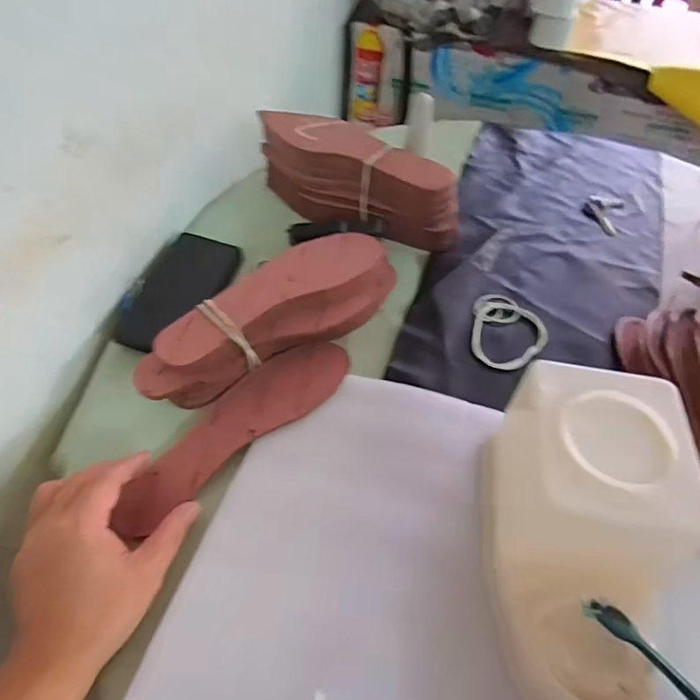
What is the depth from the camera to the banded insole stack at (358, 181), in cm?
62.1
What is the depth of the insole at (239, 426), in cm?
45.4
